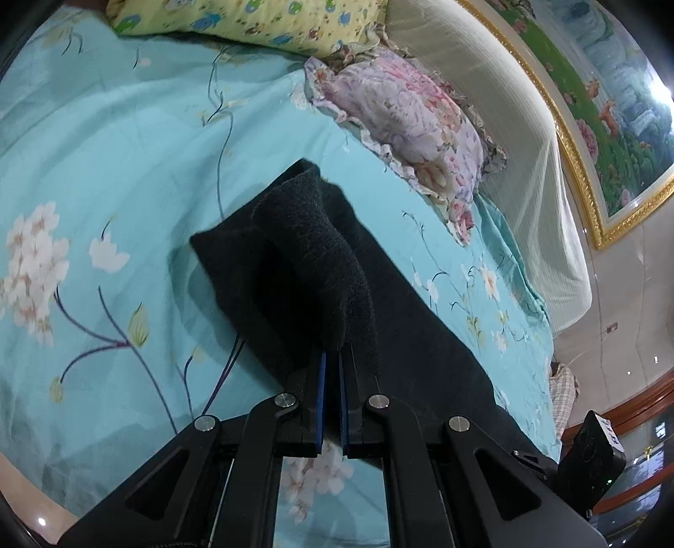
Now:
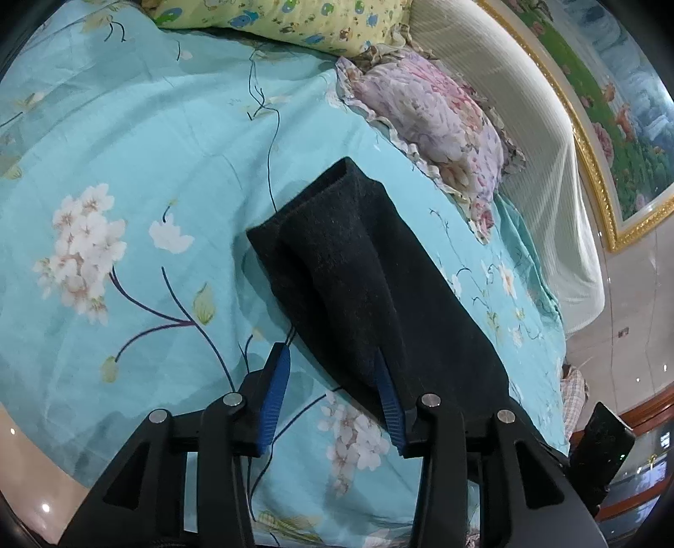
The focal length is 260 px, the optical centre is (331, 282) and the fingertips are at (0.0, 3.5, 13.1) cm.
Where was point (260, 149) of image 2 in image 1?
[207, 156]
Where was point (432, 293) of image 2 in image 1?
[400, 302]
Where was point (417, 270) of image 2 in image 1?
[382, 278]
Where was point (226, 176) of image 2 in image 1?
[168, 188]
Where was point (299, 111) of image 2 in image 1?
[257, 113]
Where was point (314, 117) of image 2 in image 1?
[275, 119]
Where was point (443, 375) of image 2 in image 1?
[419, 389]
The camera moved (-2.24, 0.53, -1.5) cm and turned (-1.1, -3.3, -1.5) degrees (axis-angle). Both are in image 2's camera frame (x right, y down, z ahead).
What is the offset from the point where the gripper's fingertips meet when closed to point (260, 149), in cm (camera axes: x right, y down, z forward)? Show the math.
Match in image 1: (207, 156)
Lens distortion: too large to triangulate
Depth by eye ~ 17.3 cm
Right of the camera ~ -5.4 cm
Down from the camera ~ -10.1 cm
From the fingertips = (right, down, depth) - fingertips = (-5.4, -10.1, 17.3) - (0.0, 3.5, 13.1) = (-5.4, -13.6, 4.2) cm
Would the fingertips close on that exact spot? no
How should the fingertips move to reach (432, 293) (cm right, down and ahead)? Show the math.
Match in image 1: (400, 302)
Lens distortion: too large to triangulate
Depth by eye ~ 21.6 cm
Right of the camera ~ 8.9 cm
Down from the camera ~ 0.9 cm
From the fingertips = (right, down, depth) - fingertips = (8.9, 0.9, 21.6) - (0.0, 3.5, 13.1) = (8.9, -2.6, 8.5) cm
Would the fingertips close on that exact spot? no
